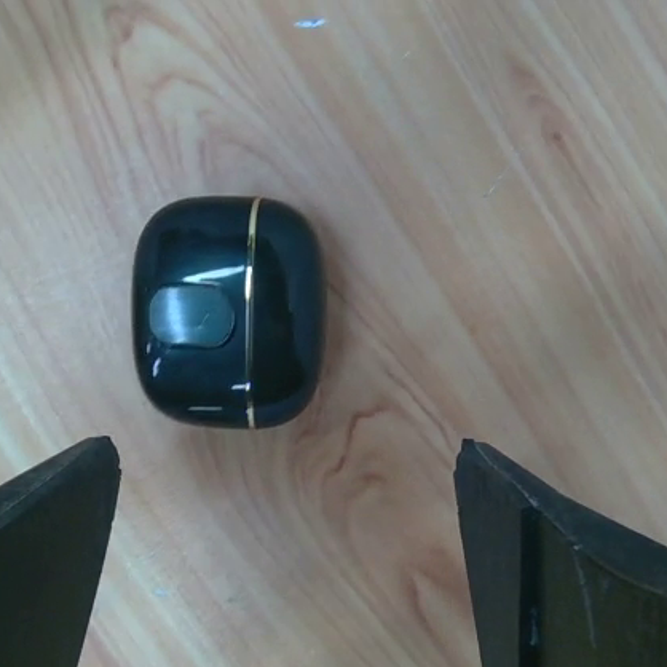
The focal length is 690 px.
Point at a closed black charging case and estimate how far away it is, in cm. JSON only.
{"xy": [228, 311], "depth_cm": 14.9}
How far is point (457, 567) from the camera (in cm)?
17.6
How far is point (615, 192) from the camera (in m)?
0.160
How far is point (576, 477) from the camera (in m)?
0.170
